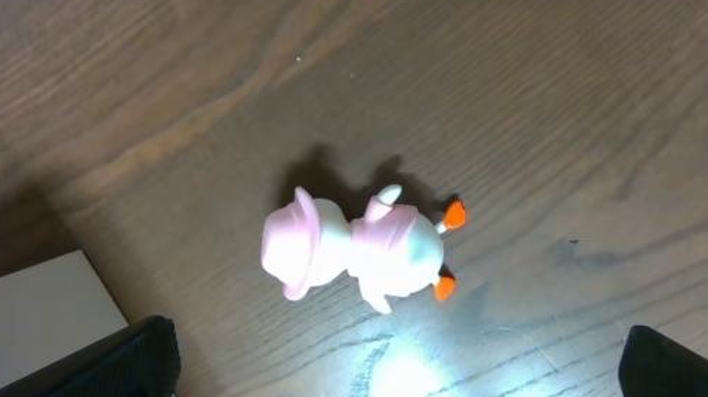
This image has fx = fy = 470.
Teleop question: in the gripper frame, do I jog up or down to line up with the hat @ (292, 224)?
Move down.
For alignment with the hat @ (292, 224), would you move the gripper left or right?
My answer: left.
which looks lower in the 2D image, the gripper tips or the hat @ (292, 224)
In the 2D image, the gripper tips appear lower than the hat @ (292, 224).
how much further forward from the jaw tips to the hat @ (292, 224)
15.4 centimetres forward.
